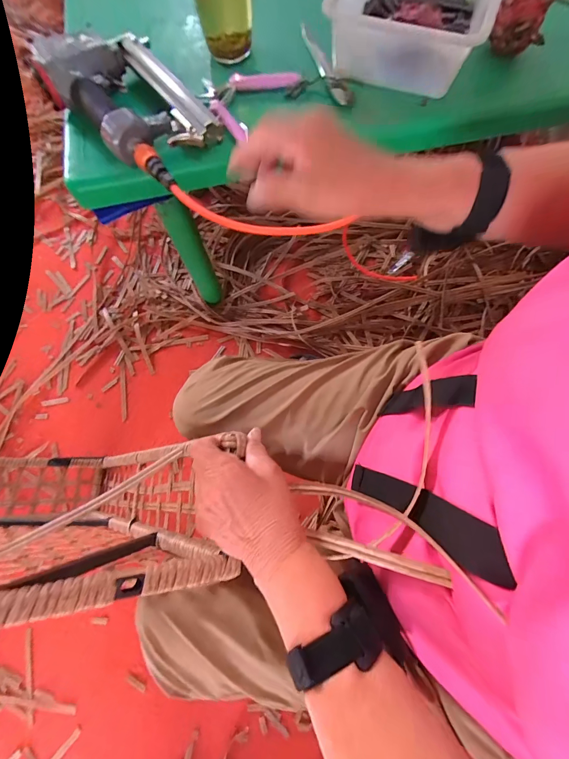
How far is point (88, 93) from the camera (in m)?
0.40
